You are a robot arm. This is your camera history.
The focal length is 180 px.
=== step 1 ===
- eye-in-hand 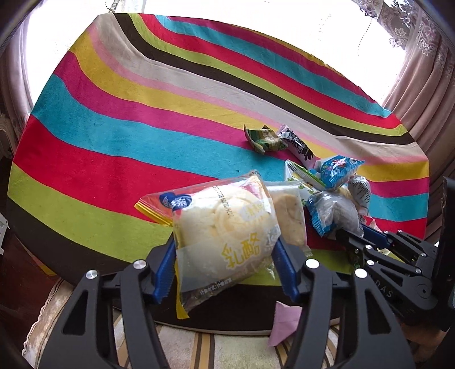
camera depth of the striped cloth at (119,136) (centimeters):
19.6
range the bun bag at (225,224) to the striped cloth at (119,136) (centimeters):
19.5
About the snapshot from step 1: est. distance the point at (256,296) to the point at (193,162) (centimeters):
16.1
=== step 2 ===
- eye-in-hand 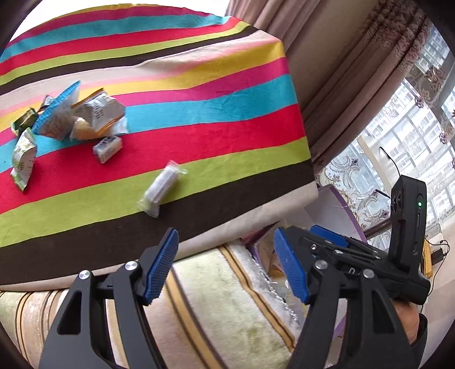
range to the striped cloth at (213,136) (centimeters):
25.8
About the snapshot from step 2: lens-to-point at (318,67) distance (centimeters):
56.0
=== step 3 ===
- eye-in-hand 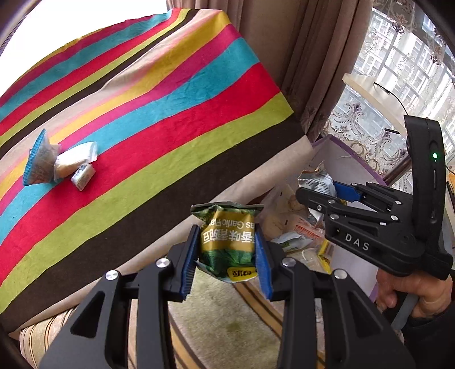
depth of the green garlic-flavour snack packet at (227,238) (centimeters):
10.3
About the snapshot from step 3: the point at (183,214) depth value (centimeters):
17.6
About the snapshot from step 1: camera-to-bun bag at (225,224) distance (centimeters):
9.5
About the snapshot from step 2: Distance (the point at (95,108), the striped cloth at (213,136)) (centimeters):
17.3
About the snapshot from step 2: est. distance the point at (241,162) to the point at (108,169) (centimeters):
17.8
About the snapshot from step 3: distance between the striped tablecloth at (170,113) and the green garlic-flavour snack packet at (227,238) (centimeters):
23.2
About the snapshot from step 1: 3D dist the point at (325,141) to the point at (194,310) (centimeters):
40.2
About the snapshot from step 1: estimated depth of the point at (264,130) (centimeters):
24.9
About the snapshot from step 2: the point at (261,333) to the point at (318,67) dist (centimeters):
87.8
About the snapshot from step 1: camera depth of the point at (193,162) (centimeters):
20.5
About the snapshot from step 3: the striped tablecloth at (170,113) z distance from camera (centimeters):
25.6
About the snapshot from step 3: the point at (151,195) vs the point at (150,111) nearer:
point at (151,195)
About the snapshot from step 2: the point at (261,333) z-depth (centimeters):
10.1
